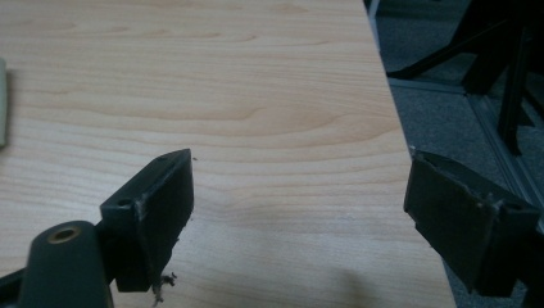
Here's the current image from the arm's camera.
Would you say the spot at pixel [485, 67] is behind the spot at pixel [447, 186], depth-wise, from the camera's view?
yes
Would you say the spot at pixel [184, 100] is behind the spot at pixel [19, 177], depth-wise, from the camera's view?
yes
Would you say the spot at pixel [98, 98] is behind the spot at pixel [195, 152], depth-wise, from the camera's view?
yes
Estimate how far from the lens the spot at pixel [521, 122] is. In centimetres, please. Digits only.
109.0
